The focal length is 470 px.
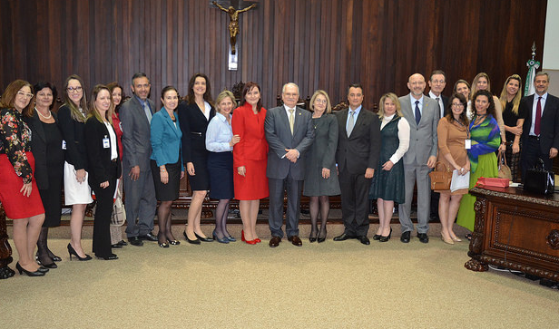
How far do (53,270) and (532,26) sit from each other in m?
7.56

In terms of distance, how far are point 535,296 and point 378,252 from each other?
4.35ft

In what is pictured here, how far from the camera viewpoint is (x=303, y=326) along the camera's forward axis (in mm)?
2682

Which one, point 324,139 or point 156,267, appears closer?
point 156,267

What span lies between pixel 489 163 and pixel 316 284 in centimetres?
229

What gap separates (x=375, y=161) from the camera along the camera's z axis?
451 cm

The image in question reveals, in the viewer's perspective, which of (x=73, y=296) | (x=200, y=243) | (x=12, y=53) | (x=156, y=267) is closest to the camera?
(x=73, y=296)

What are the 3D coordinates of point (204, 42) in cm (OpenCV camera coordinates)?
(-108, -177, 682)

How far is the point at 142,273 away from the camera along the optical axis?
3.58m

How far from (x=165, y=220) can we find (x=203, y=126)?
941 millimetres

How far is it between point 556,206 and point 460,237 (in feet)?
5.78

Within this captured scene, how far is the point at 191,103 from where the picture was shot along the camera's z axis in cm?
432

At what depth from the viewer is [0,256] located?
345 centimetres

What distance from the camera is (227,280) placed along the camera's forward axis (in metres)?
3.43

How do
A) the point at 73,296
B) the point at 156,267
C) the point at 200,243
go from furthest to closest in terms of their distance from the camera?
the point at 200,243 → the point at 156,267 → the point at 73,296

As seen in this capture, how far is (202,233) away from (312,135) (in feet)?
4.68

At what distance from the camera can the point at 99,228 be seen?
3.88m

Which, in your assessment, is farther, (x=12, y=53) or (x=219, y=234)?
(x=12, y=53)

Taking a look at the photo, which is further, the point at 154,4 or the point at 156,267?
the point at 154,4

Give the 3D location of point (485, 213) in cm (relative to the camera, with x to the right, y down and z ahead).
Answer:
(166, 39, 381)

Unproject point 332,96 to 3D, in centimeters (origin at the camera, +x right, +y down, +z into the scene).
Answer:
(81, -104, 720)

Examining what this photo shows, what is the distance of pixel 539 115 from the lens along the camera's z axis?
5.16 meters

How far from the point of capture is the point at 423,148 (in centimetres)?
465
